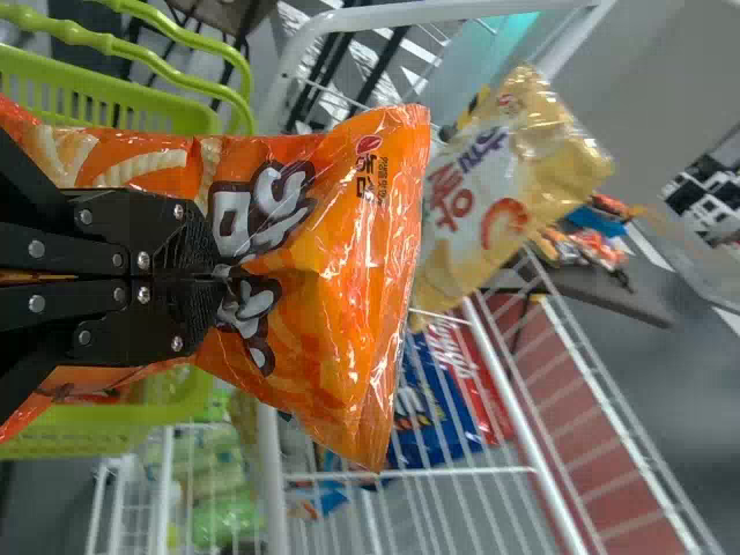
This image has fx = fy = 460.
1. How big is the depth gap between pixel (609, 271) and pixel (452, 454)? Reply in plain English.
The range offset of pixel (609, 271) beyond pixel (452, 454) is 99.2 centimetres.
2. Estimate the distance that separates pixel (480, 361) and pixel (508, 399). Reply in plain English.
The estimated distance from pixel (508, 399) to pixel (480, 361) is 5.1 centimetres.
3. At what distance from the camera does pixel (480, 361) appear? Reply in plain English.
The scene depth at pixel (480, 361) is 47.5 centimetres.
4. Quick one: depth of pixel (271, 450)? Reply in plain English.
The range from the camera to pixel (271, 450) is 28.0 centimetres.
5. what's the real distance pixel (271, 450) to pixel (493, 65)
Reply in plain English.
Going straight from pixel (271, 450) to pixel (493, 65) covers 254.9 centimetres.
